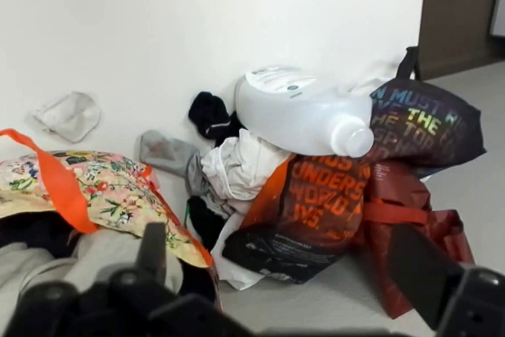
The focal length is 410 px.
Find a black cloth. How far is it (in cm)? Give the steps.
Position in the image: (209, 223)
Endpoints: (188, 209), (218, 237)
Span in pixels = sqrt((218 - 188)^2 + (237 - 209)^2) = 41 px
True span ≈ 8.2 cm
Depth = focal length * true span / span in pixels = 410 * 8.2 / 41 = 82.0 cm
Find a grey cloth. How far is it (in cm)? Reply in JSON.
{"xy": [17, 267], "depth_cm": 43.9}
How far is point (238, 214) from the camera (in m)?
0.813
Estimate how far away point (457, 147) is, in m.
0.740
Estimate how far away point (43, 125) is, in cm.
69.0
